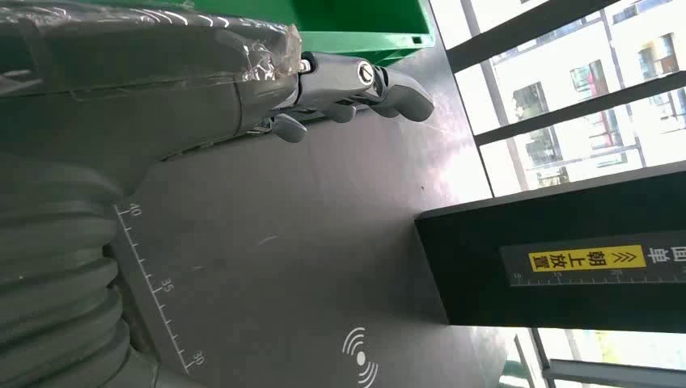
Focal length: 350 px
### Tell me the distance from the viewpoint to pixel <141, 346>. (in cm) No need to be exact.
about 17 centimeters

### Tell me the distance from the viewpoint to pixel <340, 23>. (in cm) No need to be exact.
about 40 centimeters

